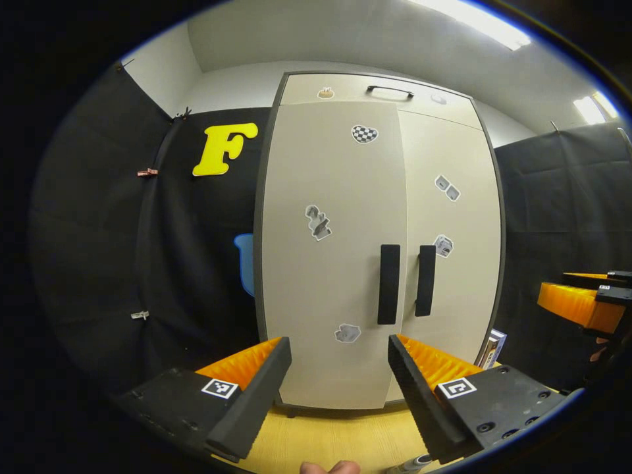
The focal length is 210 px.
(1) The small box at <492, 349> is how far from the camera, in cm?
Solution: Approx. 38.4 centimetres
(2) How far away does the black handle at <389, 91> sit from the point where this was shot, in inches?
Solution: Approx. 14.5 inches
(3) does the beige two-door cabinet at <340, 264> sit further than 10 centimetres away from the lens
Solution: Yep
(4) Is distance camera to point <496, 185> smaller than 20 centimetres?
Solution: Nope
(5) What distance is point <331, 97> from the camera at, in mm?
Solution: Approx. 379 millimetres
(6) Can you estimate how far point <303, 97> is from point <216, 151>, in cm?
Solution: Approx. 64.8 centimetres
